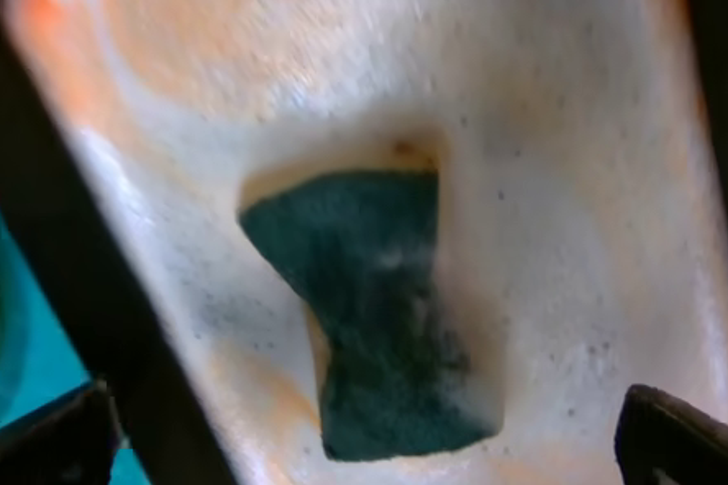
How far does the arm still need to advance before the fingertips are even with the sponge at <377, 318>, in millimetres? Tell me briefly.

Something like 51 millimeters.

How far apart sideways are the gripper tips and the sponge at <377, 318>, and in what direction, in millimetres? Tell me briefly.

Close to 4 millimeters to the right.

